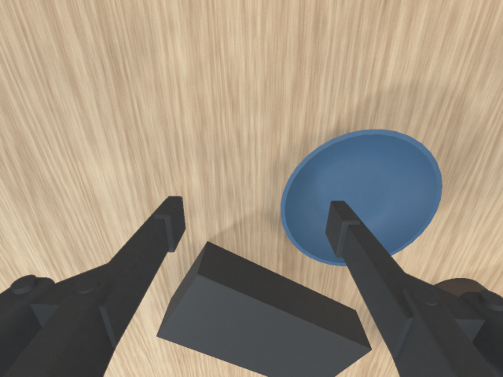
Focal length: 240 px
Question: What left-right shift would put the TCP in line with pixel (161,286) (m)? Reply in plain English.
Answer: The sideways correction needed to align the end effector with pixel (161,286) is 0.088 metres left.

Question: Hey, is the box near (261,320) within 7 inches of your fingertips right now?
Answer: yes

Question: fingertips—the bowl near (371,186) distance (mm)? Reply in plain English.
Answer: The distance from the fingertips to the bowl near (371,186) is 104 millimetres.

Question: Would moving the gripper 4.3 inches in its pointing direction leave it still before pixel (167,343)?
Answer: no

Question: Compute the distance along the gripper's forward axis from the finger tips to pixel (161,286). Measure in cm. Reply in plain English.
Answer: Counting only the direction the gripper points, pixel (161,286) is ahead of the jaw tips by 7.2 centimetres.

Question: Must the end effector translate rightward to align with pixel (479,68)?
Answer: yes

